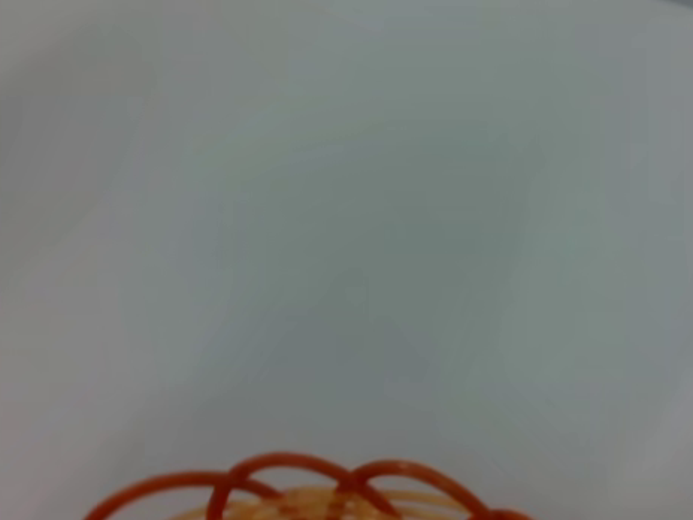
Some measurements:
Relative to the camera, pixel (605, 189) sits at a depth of 29.3 cm.
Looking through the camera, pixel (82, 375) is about 29.0 cm away.
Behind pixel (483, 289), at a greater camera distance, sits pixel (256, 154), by 5.3 cm.
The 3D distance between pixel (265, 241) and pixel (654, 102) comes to 14.3 cm.
